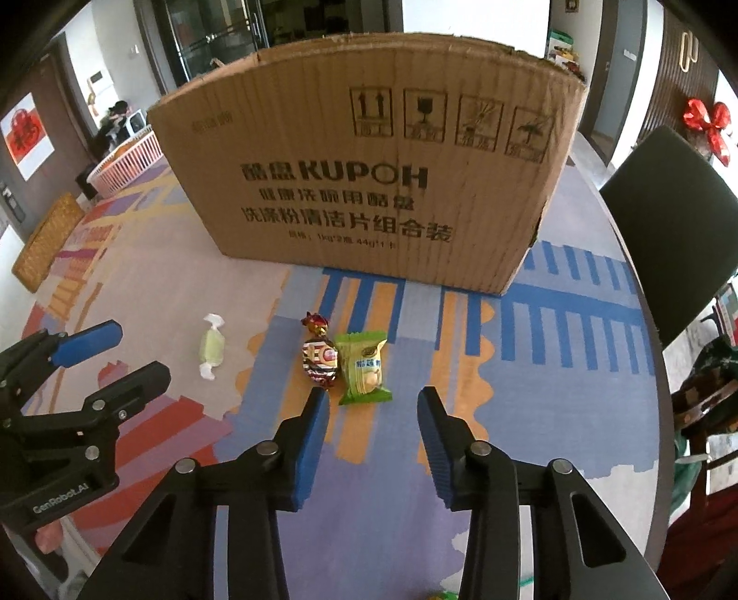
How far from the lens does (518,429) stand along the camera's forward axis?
0.469 feet

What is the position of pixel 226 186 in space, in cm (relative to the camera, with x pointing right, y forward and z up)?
(-9.1, 14.7, 8.2)

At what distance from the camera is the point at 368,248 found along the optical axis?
0.175 meters

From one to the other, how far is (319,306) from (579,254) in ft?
0.752

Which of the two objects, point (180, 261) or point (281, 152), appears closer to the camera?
point (281, 152)

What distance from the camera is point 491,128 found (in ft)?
0.283

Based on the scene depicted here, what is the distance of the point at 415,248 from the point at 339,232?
47 millimetres

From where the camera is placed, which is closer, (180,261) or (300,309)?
(300,309)

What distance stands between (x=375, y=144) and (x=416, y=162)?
20mm

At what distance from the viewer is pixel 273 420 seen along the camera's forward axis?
0.516ft

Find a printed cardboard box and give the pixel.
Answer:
(369, 161)

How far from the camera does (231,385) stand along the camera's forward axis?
0.170m

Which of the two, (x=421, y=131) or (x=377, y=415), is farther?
(x=377, y=415)

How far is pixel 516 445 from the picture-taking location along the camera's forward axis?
0.455 feet

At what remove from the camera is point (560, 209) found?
23.5cm

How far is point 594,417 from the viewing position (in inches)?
5.43

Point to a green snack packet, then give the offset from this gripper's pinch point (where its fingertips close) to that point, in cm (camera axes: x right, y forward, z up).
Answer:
(365,367), offset (-0.6, 2.5, 0.9)

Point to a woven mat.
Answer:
[46, 239]

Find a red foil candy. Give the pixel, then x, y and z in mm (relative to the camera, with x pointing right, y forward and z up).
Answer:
(319, 353), at (-30, 158, -20)

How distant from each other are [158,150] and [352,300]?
627mm

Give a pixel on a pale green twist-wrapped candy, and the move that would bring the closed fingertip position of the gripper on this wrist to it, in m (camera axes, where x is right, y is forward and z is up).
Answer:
(211,345), offset (-0.111, 0.042, 0.017)

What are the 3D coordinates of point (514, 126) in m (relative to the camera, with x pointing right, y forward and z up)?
(0.055, 0.082, 0.074)
